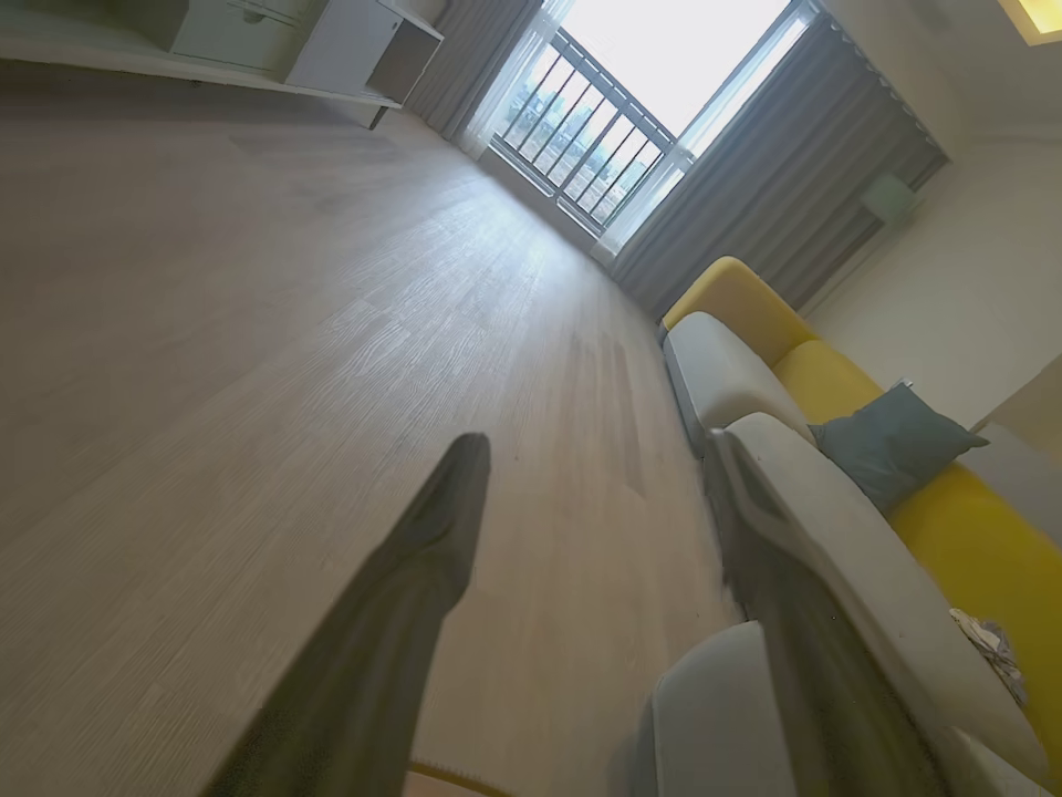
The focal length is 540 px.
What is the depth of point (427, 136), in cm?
291.6
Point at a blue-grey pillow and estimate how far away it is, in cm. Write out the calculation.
Location: (894, 444)
Endpoints: (873, 402), (929, 480)
Size in pixels = √((929 − 873)² + (480 − 402)²) = 96 px
True size ≈ 34.8 cm
Distance = focal length × true size / size in pixels = 540 × 34.8 / 96 = 195.8 cm
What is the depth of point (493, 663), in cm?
76.7
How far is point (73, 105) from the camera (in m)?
1.021
